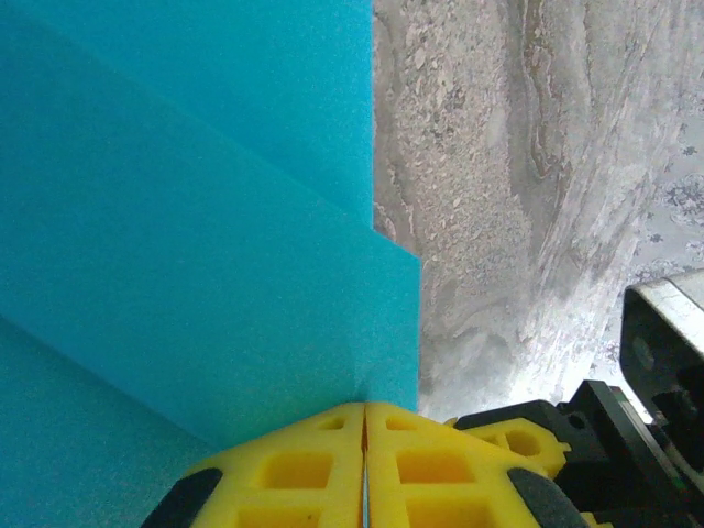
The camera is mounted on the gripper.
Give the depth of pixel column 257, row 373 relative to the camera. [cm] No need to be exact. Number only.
7

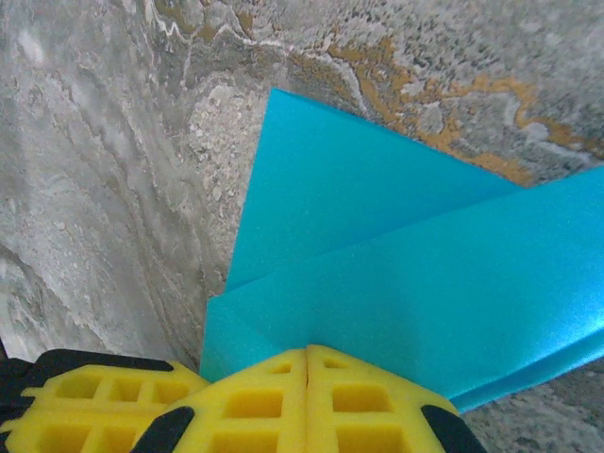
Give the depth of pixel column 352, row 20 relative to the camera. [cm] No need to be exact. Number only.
7

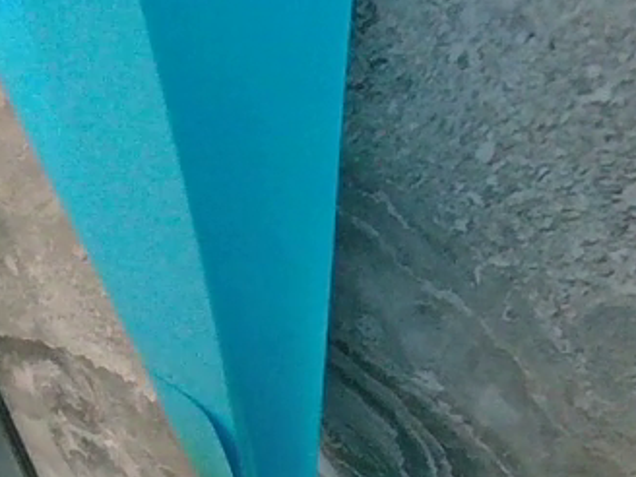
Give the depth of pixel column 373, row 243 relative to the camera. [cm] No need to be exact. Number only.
14

